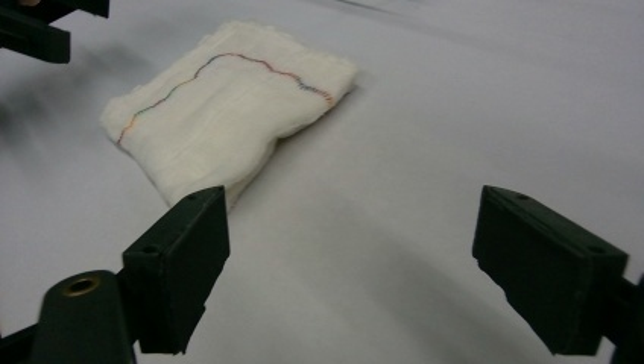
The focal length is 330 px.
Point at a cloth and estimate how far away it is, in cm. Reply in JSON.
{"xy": [199, 123], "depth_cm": 20.0}
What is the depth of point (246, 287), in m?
0.151
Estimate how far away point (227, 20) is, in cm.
31.0
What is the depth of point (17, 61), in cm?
35.9
